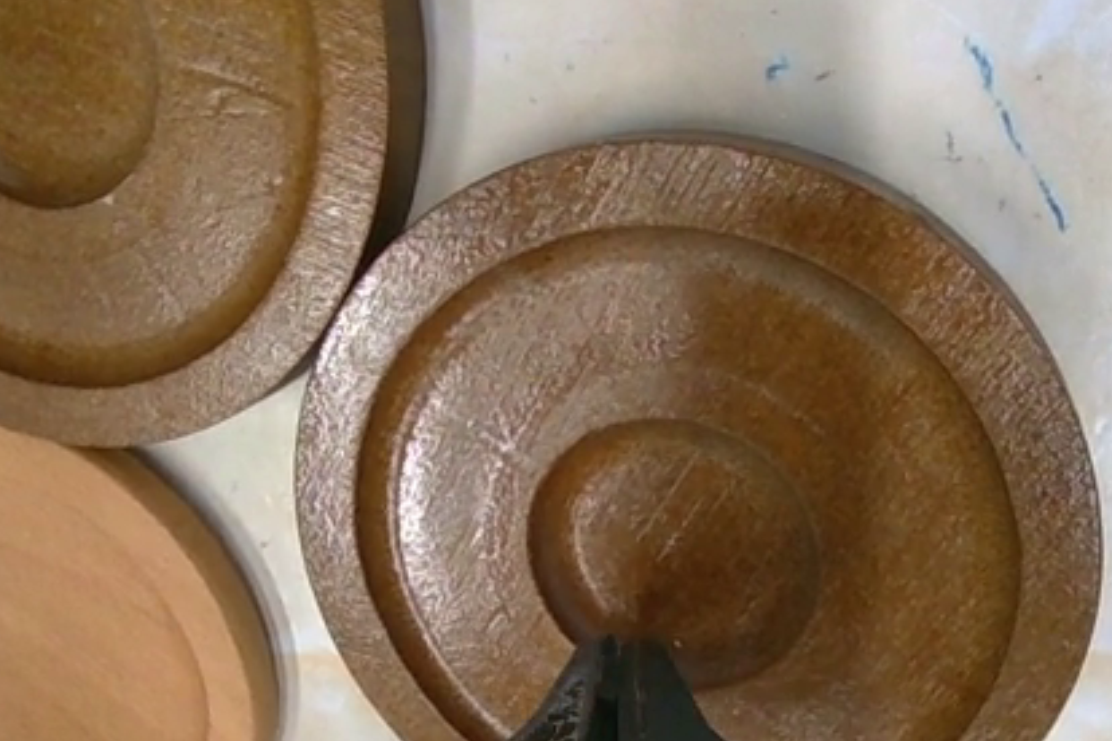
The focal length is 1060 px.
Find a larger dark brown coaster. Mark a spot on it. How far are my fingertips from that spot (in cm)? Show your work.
Where the fingertips would meet: pixel (623, 656), depth ≈ 14.9 cm
Larger dark brown coaster: pixel (694, 396), depth ≈ 13.4 cm
Ahead = object depth − fingertip depth = 13.4 − 14.9 = -1.5 cm
Right of the fingertips ≈ 0.9 cm
Down from the fingertips ≈ -3.5 cm
Total distance = √(ahead² + right² + down²) = √((-1.5)² + 0.9² + (-3.5)²) = 3.9 cm
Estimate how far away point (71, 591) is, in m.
0.17
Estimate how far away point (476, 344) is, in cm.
13.7
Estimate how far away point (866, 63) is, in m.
0.12
